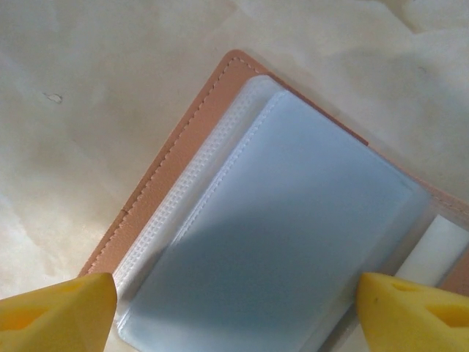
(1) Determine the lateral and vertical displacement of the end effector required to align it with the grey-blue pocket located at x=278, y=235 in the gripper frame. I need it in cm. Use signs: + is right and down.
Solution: [1.3, -1.6]
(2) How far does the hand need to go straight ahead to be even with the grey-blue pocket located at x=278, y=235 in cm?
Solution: 0.6
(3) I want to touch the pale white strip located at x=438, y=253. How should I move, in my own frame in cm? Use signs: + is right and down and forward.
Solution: [7.2, -0.4, 1.1]
